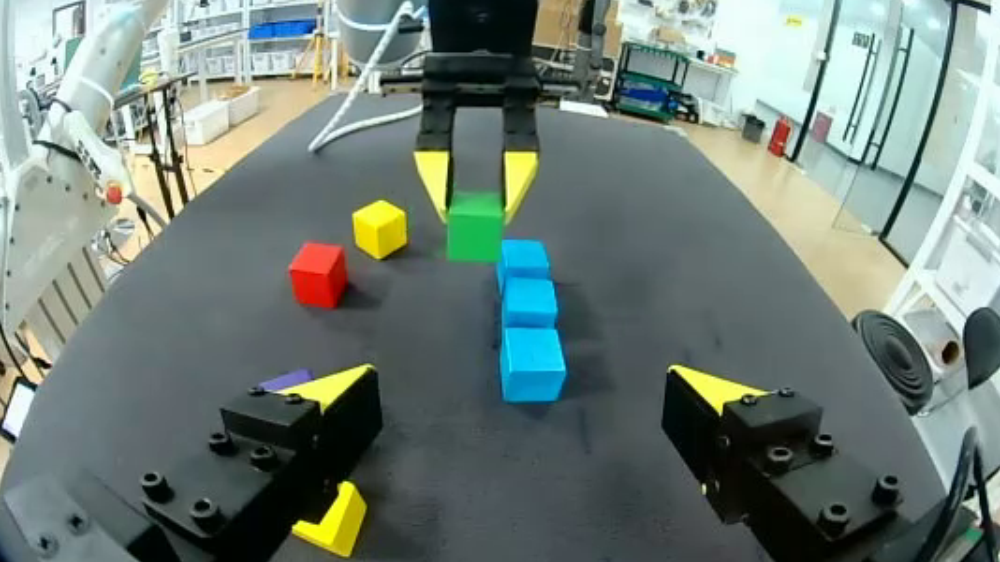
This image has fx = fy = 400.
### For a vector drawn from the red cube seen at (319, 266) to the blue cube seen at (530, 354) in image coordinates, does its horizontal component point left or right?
right

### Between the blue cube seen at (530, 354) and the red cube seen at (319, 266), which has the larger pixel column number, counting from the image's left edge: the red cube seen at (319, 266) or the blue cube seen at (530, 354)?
the blue cube

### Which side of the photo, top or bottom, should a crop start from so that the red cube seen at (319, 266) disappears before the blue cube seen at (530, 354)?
top

